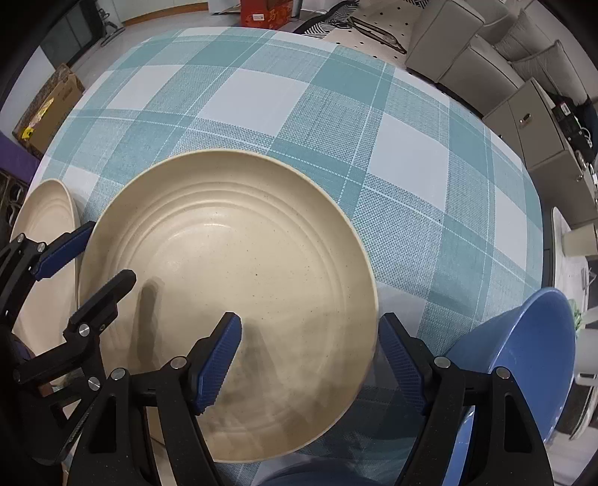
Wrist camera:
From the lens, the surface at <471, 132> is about 19 centimeters away.
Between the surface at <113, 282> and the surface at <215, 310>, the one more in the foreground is the surface at <113, 282>.
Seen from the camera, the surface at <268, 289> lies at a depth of 14 centimeters.
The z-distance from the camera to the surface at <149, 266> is 13 centimeters.
